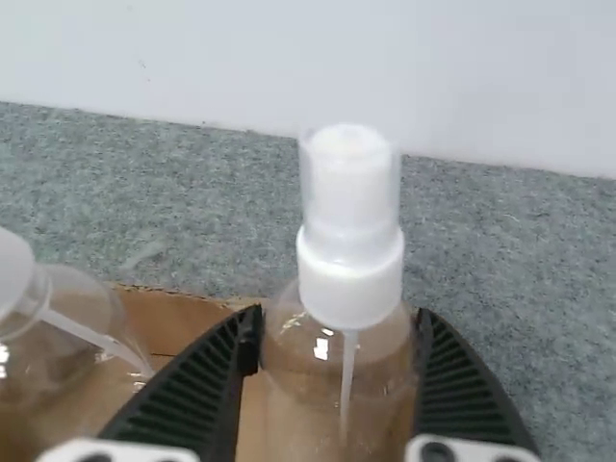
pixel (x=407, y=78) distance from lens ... 26 centimetres.
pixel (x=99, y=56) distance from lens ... 29 centimetres.
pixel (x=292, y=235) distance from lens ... 25 centimetres.
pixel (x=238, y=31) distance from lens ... 25 centimetres.
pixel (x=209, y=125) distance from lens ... 31 centimetres.
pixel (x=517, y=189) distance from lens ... 28 centimetres.
